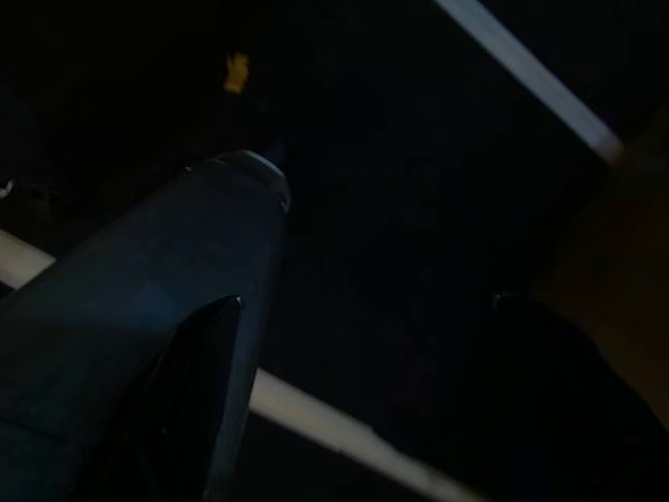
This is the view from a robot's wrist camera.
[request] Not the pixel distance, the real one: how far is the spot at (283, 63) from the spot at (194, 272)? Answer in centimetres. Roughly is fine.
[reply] That's roughly 48 cm.
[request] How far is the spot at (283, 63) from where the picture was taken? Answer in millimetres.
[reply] Maybe 540 mm.
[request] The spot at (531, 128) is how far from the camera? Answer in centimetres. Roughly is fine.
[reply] Close to 59 cm.
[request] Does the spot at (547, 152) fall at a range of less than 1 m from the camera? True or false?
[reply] True
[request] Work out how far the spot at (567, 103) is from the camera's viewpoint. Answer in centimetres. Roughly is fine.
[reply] 59 cm from the camera.
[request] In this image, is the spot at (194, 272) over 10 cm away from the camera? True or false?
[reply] True
